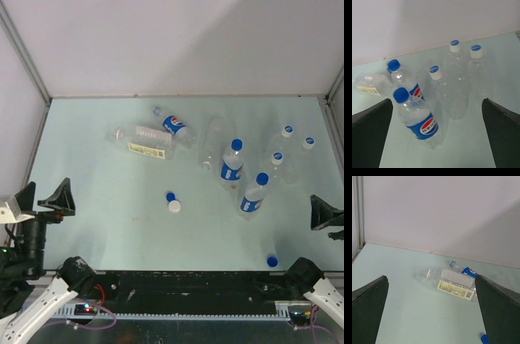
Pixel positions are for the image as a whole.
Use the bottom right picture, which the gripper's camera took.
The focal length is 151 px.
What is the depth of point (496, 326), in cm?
9.8
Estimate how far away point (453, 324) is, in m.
0.501
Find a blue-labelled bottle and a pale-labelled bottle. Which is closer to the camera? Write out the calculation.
Blue-labelled bottle: at (468, 270), depth ≈ 68.5 cm
Pale-labelled bottle: at (451, 284), depth ≈ 56.8 cm
Comparison: 56.8 < 68.5
Closer to the camera: pale-labelled bottle
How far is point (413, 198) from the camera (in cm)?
68.5
